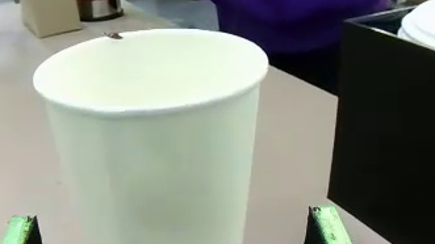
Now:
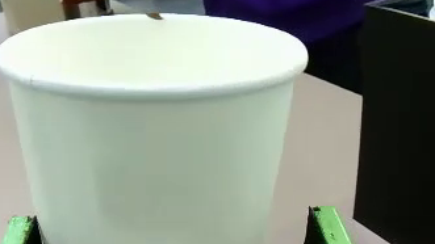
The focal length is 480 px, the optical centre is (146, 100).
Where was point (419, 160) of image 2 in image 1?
[382, 150]
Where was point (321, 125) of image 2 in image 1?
[307, 123]
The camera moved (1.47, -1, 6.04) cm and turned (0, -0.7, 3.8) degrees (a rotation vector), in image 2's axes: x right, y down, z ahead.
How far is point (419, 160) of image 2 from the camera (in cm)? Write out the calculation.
Same point in image 1: (382, 150)
Lens distortion: too large to triangulate
Depth by eye: about 22.6 cm
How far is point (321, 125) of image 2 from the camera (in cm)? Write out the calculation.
Same point in image 1: (307, 123)
Lens distortion: too large to triangulate
Depth by eye: about 40.7 cm
